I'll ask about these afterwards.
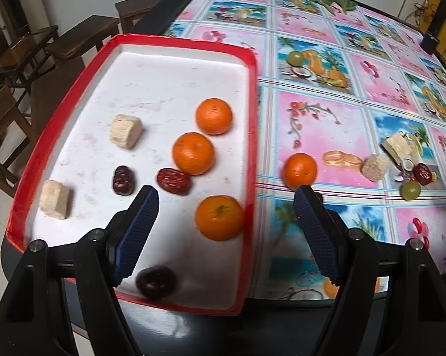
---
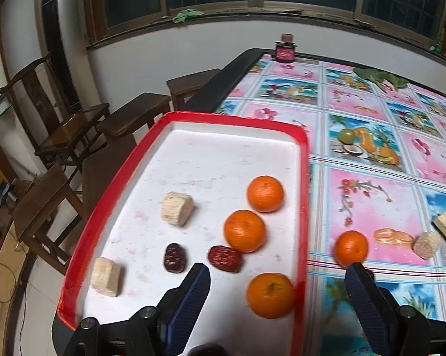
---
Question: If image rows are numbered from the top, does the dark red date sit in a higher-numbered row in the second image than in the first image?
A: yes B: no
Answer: A

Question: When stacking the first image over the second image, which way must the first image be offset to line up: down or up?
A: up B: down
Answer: B

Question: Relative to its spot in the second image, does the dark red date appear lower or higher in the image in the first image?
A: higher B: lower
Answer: A

